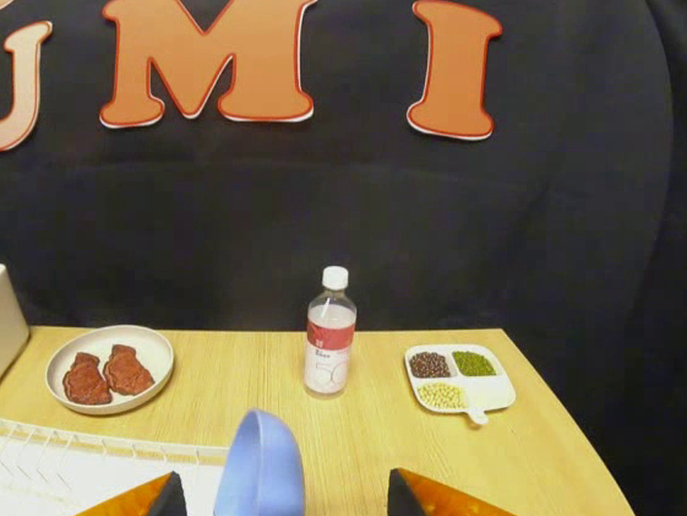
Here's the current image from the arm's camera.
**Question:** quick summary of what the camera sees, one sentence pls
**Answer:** A light wooden table in front of a black cloth with big orange letters, holding a plate of two brown meat-like pieces, a capped bottle, a divided dish of beans, a white wire rack and a blue object near the gripper.

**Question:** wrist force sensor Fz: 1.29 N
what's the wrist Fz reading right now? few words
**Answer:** Fz is 1.29 N

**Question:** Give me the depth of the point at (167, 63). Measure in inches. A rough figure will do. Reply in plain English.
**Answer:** 21 in, roughly.

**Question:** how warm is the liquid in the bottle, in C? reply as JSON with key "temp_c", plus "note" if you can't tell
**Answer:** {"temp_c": null, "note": "can't tell temperature from a photo"}

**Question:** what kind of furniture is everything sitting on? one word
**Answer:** Table

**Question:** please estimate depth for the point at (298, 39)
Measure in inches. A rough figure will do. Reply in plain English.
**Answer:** Looks like 21 in.

